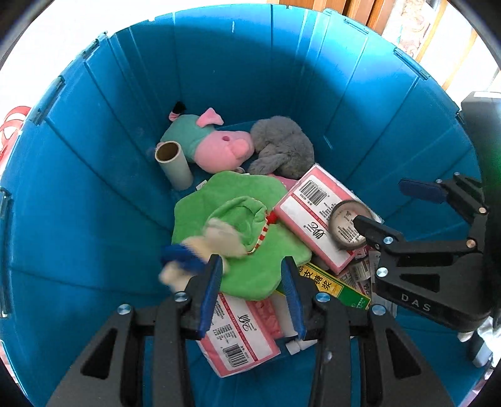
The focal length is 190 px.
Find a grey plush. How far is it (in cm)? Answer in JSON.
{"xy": [282, 147], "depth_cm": 31.8}
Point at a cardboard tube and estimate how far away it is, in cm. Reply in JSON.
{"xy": [174, 164], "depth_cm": 26.9}
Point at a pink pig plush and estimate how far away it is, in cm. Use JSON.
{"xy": [213, 144], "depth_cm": 29.7}
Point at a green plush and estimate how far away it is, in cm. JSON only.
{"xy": [255, 274], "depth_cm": 19.4}
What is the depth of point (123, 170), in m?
0.17
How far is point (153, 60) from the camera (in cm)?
20.6
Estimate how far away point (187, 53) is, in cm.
21.8
